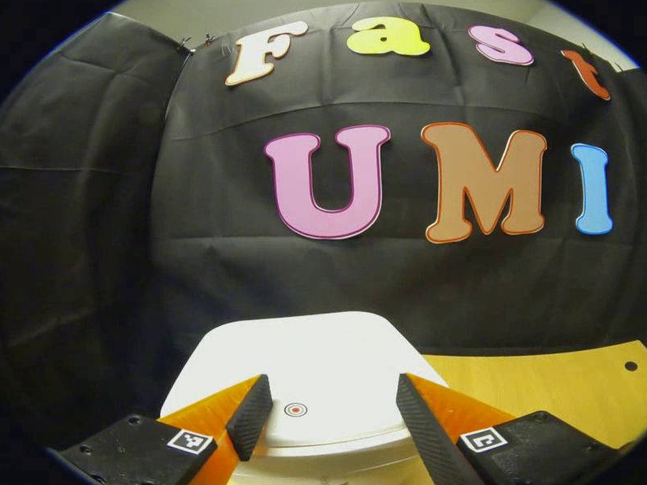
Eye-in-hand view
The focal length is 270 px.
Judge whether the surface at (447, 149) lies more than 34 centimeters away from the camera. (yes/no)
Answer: yes
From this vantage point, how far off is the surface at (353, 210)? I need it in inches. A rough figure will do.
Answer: 23 inches
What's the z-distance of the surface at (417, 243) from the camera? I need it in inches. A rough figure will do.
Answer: 22 inches
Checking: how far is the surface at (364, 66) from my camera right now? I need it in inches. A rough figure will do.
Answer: 20 inches
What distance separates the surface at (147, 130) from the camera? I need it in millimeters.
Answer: 603 millimeters
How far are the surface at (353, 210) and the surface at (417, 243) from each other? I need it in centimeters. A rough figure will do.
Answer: 17 centimeters
